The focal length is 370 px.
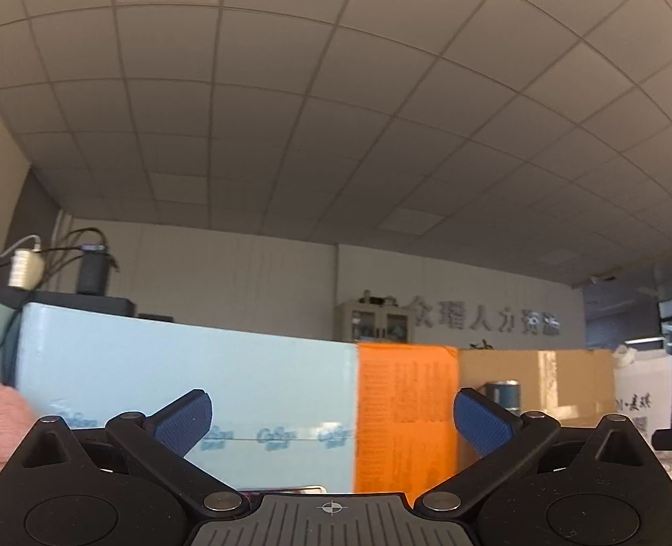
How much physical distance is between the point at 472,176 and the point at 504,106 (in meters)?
0.904

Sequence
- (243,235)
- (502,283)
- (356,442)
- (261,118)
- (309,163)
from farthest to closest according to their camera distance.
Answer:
(502,283)
(243,235)
(309,163)
(261,118)
(356,442)

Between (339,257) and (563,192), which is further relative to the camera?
(339,257)

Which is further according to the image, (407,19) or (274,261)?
(274,261)

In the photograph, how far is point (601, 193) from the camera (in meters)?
2.851

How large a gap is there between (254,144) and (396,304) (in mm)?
2405

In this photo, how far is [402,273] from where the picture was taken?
461.7 centimetres

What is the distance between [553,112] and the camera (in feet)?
6.683

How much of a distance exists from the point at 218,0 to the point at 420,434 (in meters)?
1.980

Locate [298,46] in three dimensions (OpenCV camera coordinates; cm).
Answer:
(-20.3, -124.8, 177.2)

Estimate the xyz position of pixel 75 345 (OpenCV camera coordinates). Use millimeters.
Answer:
(-309, 80, 358)

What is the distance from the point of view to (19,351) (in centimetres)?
32.1

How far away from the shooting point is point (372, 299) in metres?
4.139

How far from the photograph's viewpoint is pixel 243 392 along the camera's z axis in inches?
17.48

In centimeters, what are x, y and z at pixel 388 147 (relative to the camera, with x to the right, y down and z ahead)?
(39.1, -94.3, 268.1)

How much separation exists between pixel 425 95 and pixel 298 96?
79.4 cm

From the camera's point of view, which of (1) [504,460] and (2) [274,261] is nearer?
(1) [504,460]

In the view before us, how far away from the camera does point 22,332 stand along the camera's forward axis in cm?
32.7

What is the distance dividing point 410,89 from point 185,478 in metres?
2.380

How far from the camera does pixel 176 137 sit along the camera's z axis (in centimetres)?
249.6

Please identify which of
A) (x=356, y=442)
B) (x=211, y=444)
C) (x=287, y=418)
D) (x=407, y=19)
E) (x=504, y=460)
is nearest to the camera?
(x=504, y=460)

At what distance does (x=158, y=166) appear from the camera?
284.8cm

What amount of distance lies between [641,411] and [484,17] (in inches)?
72.36
